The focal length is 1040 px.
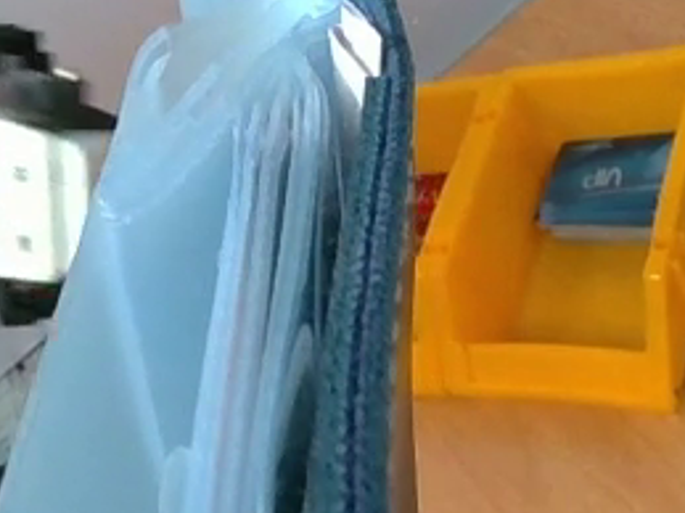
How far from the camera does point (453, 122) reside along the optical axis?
0.620m

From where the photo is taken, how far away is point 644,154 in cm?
56.5

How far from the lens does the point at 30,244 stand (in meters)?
0.308

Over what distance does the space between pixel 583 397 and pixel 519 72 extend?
193mm

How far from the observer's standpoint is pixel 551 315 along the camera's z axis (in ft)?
1.860

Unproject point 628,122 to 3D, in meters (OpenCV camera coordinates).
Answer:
(0.153, -0.071, 0.572)

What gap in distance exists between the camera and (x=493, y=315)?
557mm

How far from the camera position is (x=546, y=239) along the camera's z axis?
0.598 metres

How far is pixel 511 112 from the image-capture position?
57.7cm

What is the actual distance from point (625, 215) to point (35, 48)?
323 mm

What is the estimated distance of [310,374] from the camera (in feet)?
0.272

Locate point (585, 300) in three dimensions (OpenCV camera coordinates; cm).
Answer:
(12.9, 2.4, 56.0)

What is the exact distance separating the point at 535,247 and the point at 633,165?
69 millimetres

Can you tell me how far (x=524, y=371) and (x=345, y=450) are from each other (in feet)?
1.452

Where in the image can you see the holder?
(363, 315)
